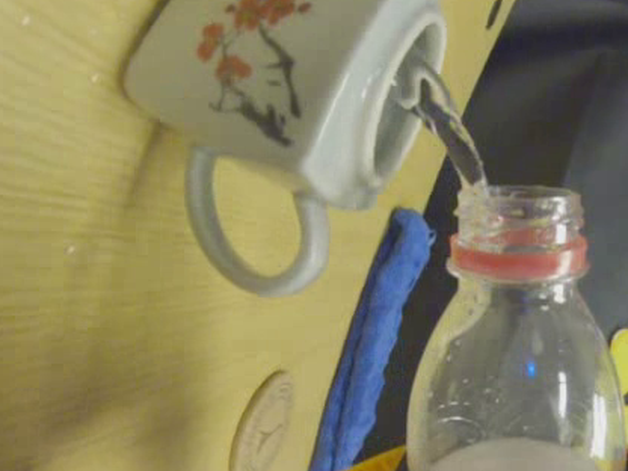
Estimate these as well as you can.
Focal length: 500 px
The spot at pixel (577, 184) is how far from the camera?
About 0.664 m.
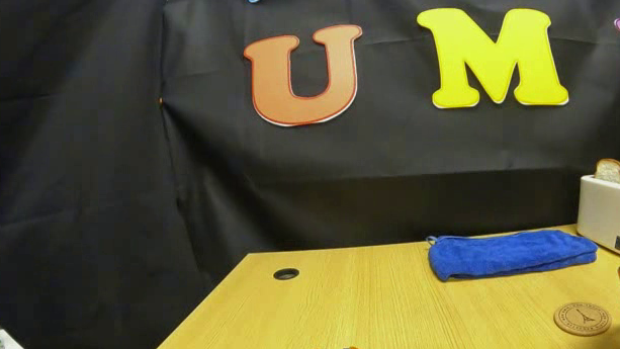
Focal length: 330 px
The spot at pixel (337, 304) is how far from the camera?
About 0.465 m.
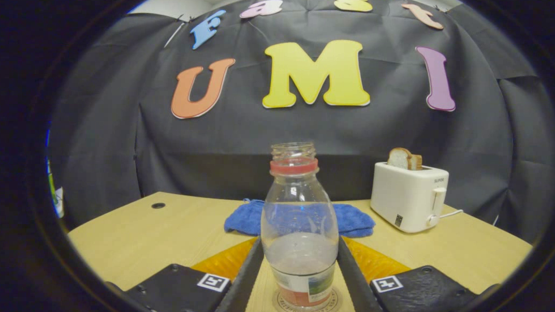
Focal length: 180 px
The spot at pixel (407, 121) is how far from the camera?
About 0.428 m.
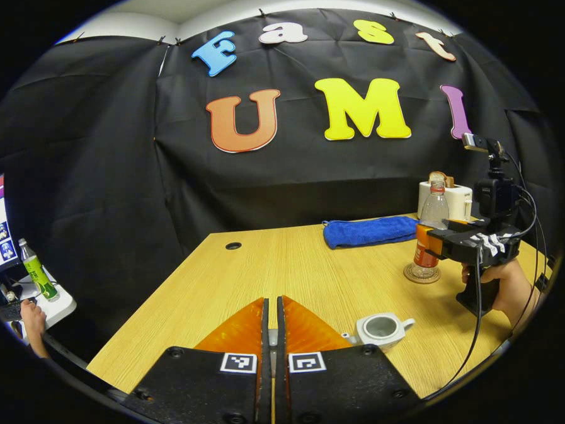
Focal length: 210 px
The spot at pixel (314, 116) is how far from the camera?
About 0.644 m.
